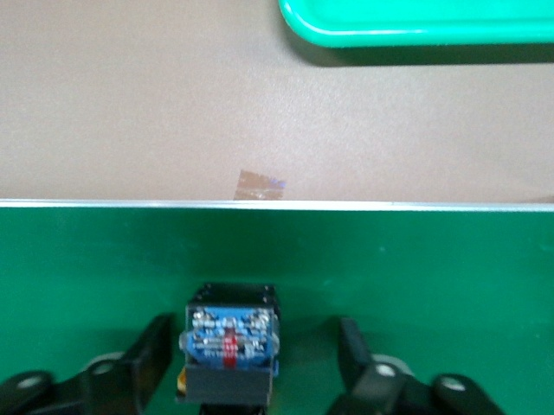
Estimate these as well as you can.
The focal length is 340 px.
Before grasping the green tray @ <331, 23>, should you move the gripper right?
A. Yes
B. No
A.
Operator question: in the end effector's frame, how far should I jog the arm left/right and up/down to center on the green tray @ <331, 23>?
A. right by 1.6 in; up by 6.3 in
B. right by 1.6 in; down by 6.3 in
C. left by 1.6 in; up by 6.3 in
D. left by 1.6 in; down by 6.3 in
A.
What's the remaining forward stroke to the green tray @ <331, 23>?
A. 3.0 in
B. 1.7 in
B.
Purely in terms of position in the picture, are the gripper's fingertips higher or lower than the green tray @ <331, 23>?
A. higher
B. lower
B.
